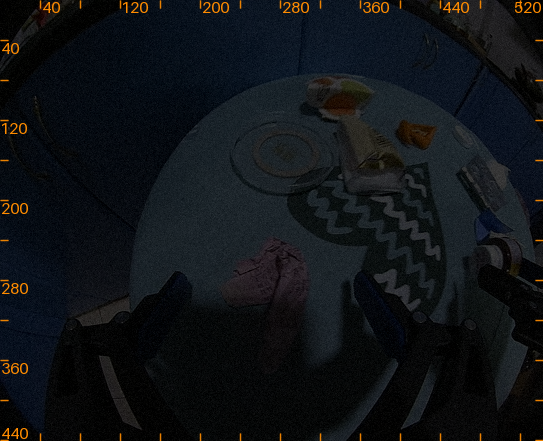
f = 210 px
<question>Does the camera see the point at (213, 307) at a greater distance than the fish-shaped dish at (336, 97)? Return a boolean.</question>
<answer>False</answer>
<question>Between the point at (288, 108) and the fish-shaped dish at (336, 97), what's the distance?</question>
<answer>Roughly 53 millimetres.</answer>
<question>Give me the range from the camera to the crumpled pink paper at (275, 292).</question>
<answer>Roughly 102 millimetres.</answer>
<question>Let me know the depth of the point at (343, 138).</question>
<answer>Roughly 162 millimetres.</answer>
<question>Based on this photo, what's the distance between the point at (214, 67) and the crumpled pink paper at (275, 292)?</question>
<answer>Roughly 249 millimetres.</answer>
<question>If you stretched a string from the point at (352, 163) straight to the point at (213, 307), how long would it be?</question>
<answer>Roughly 140 millimetres.</answer>
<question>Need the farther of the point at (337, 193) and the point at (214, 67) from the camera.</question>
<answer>The point at (214, 67).</answer>
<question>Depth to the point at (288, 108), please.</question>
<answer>Roughly 202 millimetres.</answer>
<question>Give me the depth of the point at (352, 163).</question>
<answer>Roughly 148 millimetres.</answer>
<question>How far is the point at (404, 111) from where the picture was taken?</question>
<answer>Roughly 217 millimetres.</answer>
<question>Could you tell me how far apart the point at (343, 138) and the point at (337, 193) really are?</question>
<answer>Roughly 51 millimetres.</answer>
